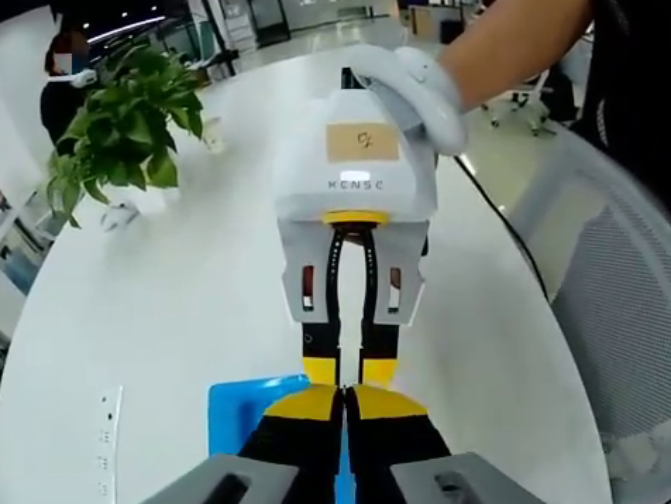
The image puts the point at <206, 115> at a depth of ninety-seven centimetres.
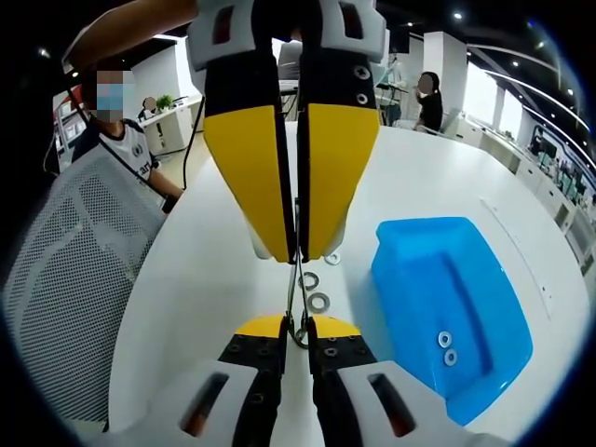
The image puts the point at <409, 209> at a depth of twenty-five centimetres.
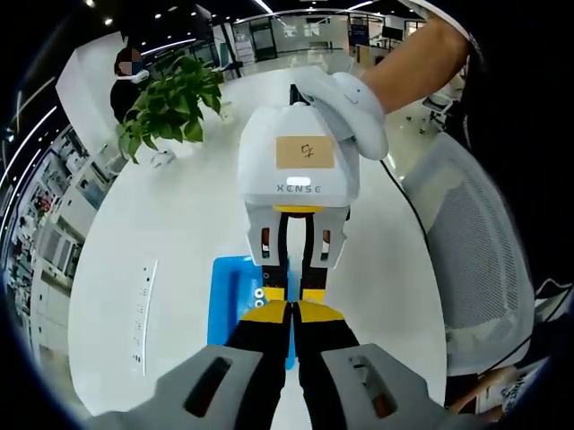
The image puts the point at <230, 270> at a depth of thirty-one centimetres.
